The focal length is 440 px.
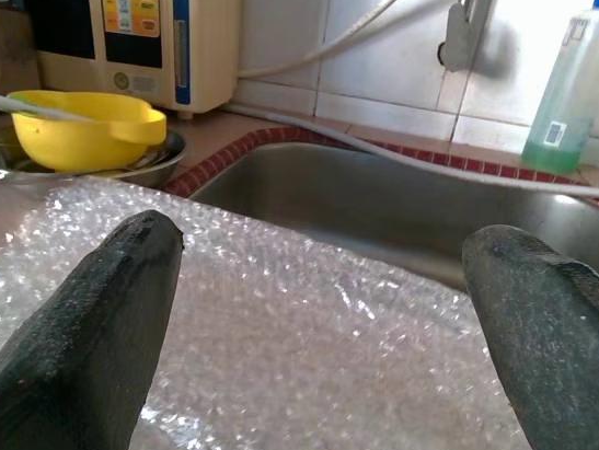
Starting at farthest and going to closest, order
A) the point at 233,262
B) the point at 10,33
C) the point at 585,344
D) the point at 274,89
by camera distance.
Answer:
the point at 274,89, the point at 10,33, the point at 233,262, the point at 585,344

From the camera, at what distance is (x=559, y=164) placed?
0.523 metres

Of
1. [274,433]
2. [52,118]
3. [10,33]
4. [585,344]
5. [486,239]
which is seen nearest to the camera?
[585,344]

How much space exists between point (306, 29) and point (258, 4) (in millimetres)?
73

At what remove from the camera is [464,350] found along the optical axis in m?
0.188

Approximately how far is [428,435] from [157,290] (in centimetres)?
12.1

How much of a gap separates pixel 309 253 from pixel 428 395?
0.301 feet

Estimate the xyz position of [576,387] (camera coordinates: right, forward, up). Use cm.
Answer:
(4.1, 6.7, -2.4)

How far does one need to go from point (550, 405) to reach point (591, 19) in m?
0.529

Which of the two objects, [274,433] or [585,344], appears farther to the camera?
[274,433]

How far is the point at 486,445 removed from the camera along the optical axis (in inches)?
6.13

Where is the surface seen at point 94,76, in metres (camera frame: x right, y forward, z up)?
(-0.246, 0.513, 0.179)

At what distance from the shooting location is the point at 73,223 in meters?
0.252

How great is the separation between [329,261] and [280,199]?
353 mm

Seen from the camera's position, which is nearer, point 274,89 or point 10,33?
point 10,33

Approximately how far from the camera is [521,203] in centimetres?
51.4

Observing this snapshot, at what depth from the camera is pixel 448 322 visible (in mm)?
200

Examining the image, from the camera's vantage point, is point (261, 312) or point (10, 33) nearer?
point (261, 312)

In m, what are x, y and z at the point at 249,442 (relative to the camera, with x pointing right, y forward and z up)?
(-0.018, 0.151, -0.074)

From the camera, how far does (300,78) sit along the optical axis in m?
0.620

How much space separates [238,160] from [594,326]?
45.1cm

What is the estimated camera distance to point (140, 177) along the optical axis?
325 mm

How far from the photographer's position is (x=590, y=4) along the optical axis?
503 mm
